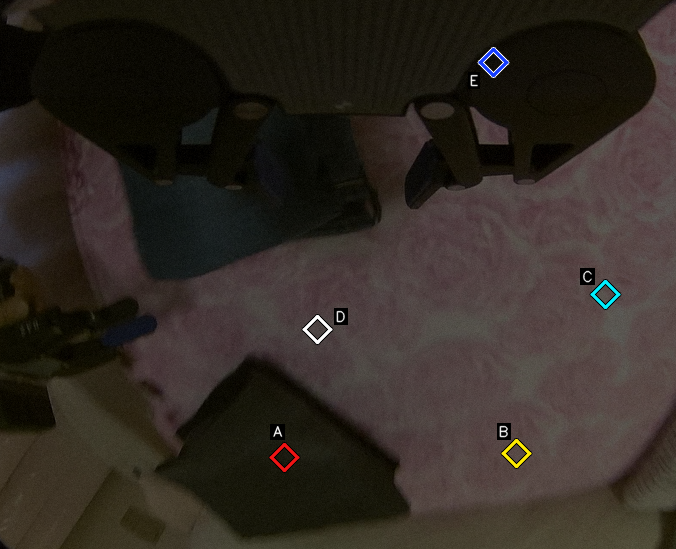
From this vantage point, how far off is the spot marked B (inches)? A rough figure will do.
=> 14 in
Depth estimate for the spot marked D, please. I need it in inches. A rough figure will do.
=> 13 in
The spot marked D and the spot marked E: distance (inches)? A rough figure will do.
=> 12 in
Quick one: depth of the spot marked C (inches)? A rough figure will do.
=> 10 in
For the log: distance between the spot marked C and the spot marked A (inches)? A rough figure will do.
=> 16 in
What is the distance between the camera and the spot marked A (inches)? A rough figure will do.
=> 13 in
